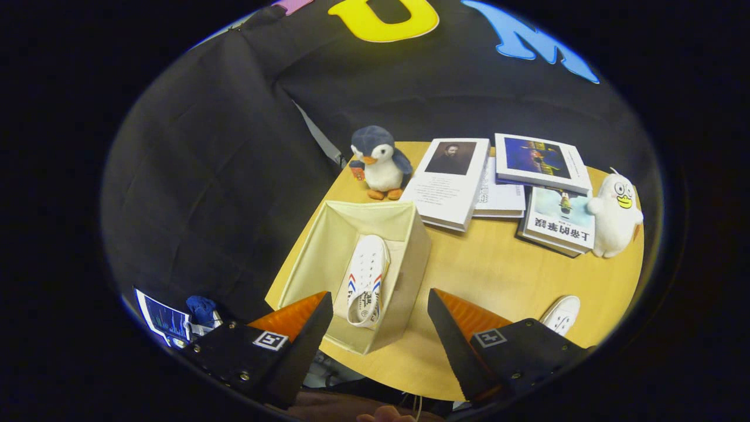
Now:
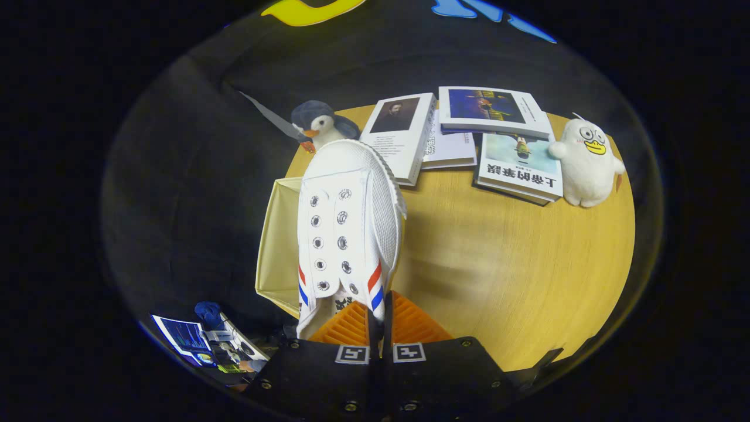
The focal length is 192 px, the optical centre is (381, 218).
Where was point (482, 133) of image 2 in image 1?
[532, 186]
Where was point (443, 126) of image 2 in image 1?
[498, 176]
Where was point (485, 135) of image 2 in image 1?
[535, 188]
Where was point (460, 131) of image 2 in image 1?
[512, 182]
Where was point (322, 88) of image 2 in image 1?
[377, 114]
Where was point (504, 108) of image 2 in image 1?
[553, 162]
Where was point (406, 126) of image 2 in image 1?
[463, 171]
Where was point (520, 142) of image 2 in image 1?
[564, 198]
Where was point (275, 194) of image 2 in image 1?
[321, 216]
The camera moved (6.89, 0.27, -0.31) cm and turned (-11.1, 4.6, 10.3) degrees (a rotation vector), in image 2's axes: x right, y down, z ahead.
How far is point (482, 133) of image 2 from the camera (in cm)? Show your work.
Match in image 1: (532, 186)
Lens distortion: too large to triangulate
Depth ≈ 31.5 cm
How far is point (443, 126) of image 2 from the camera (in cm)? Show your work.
Match in image 1: (498, 176)
Lens distortion: too large to triangulate
Depth ≈ 34.8 cm
